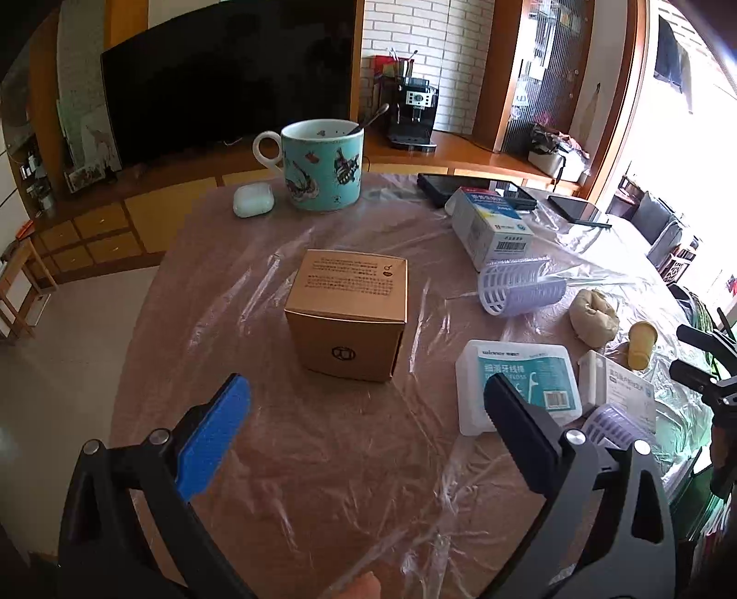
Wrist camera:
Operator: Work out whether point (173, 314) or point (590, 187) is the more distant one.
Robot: point (590, 187)
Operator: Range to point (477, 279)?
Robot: around 23.2cm
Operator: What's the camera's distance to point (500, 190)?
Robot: around 32.4cm
